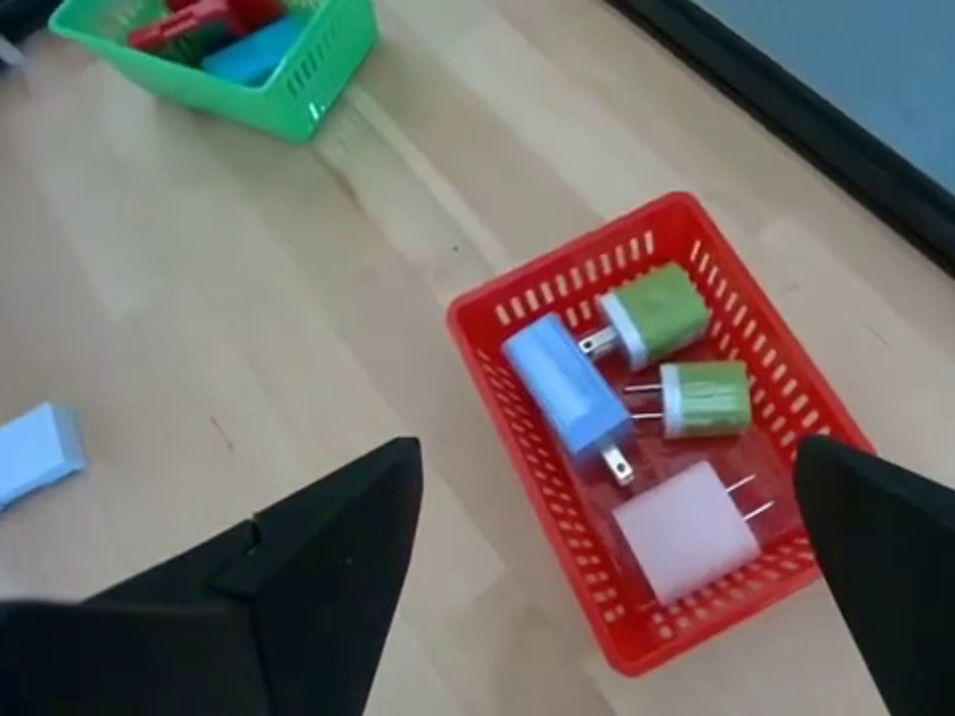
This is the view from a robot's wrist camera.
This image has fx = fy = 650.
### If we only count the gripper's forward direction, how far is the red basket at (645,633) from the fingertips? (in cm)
8.6

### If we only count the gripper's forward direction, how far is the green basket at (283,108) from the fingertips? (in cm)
27.0

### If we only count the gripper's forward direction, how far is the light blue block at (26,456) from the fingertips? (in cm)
17.4

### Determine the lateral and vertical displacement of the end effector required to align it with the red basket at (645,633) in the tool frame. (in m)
right: 0.021 / down: 0.119

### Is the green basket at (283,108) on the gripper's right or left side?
left

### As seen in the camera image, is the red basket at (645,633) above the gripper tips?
no

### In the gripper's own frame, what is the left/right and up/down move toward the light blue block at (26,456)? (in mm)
left: 266 / down: 97

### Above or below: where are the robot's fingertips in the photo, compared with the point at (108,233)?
below

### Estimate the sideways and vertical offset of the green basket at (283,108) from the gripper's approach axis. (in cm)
left: 15.7 / up: 5.9

